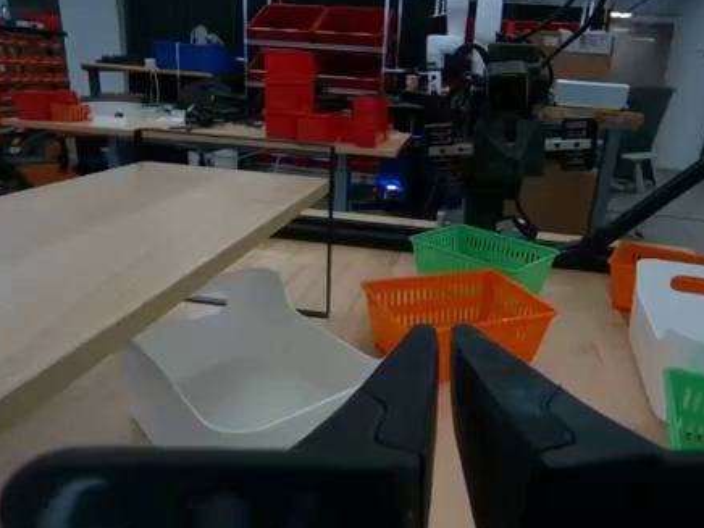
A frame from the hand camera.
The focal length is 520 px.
depth difference (point (675, 60) farther than point (588, 120)): 10 ft
direct distance point (585, 57)–point (567, 267): 7 ft
distance from camera to point (696, 141): 12 ft
distance camera to point (168, 126): 8 ft
